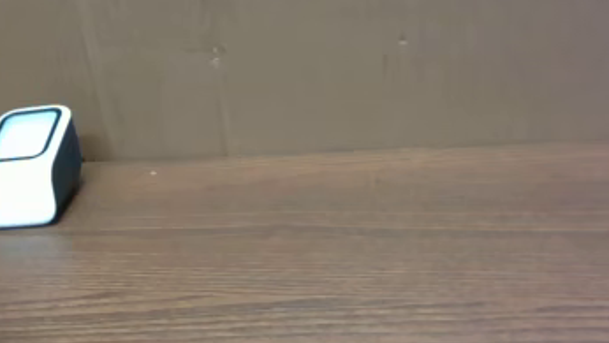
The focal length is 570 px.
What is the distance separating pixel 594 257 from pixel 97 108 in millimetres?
519

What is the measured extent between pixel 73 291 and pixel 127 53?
0.298m

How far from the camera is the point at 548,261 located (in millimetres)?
442

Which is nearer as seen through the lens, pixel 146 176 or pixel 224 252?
pixel 224 252

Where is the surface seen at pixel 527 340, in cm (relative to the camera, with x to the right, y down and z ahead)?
(13.2, 10.2, 37.0)

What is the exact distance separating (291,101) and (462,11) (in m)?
0.189

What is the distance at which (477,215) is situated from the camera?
1.662 feet

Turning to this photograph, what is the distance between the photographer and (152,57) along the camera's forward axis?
24.53 inches

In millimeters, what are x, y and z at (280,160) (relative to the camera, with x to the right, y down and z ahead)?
(-28, -12, 640)

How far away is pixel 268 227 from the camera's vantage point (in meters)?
0.510

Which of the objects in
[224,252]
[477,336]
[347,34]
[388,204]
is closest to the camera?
[477,336]

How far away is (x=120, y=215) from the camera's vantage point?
0.549m

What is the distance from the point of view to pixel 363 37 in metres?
0.594

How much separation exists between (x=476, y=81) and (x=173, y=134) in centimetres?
33.2

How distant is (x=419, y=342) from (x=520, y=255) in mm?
124

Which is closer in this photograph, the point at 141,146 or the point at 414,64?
the point at 414,64

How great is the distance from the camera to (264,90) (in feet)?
2.065

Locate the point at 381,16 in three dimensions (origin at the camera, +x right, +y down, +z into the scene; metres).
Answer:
(0.073, -0.153, 0.584)

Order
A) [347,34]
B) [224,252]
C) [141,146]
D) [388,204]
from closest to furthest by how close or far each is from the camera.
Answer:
[224,252]
[388,204]
[347,34]
[141,146]

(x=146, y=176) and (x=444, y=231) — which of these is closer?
(x=444, y=231)

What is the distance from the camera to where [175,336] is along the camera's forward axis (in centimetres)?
38.5

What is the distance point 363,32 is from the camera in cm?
59.2

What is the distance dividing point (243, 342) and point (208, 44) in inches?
13.71
